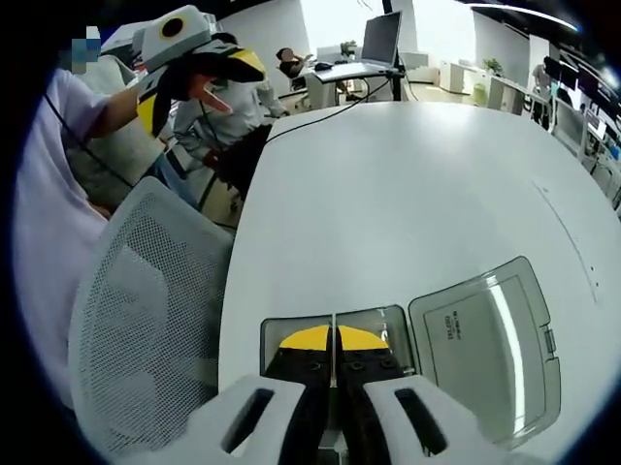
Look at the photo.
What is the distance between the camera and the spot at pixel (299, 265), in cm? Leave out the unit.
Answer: 23.3
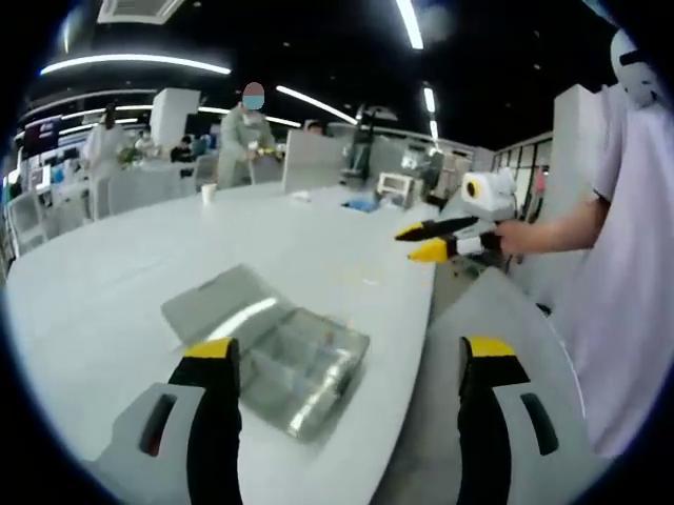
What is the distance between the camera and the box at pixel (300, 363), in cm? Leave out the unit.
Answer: 21.9
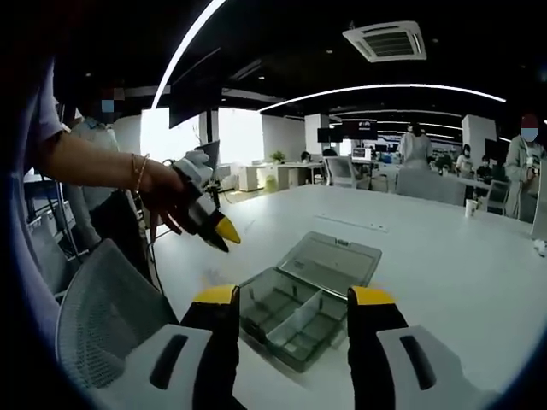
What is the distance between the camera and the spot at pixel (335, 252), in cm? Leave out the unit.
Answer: 32.4
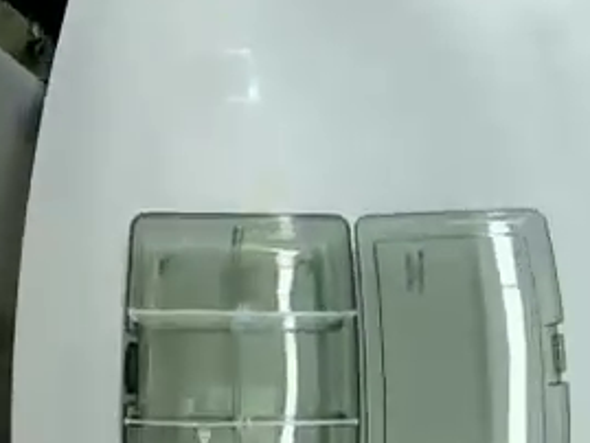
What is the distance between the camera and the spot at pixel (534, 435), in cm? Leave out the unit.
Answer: 20.5
